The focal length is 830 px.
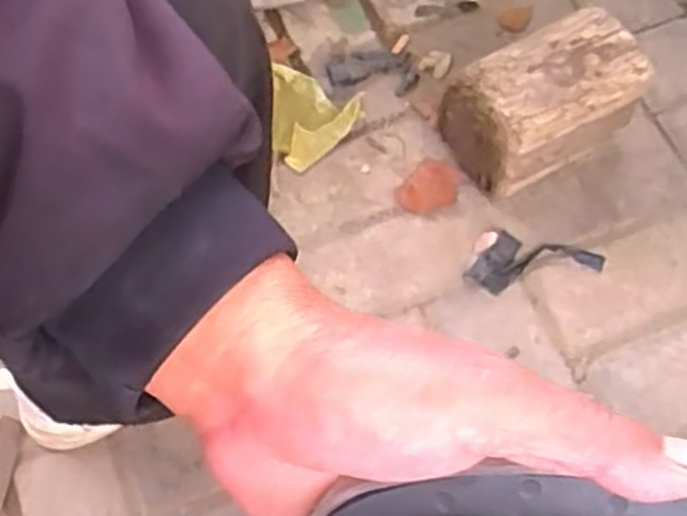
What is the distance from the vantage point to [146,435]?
72.1 cm

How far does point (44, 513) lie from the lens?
0.699 m

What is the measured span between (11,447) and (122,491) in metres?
0.108

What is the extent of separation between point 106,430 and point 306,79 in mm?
418

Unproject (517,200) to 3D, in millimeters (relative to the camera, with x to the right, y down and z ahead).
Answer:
(174, -55, 860)

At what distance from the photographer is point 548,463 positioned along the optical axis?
0.223 meters

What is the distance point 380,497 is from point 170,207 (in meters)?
0.105

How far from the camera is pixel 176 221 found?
23.3 centimetres

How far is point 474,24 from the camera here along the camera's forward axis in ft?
3.116

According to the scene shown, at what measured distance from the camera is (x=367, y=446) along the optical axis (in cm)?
22.5

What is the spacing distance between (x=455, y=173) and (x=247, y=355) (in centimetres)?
64.6

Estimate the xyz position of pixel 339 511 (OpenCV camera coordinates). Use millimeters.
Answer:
(-1, 77, 247)

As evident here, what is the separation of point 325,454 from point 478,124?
1.901ft

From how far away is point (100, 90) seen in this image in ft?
0.771

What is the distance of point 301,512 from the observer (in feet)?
0.826

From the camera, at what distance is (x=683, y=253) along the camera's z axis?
2.678ft

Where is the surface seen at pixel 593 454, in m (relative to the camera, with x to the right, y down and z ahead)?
(0.066, 0.052, 0.218)
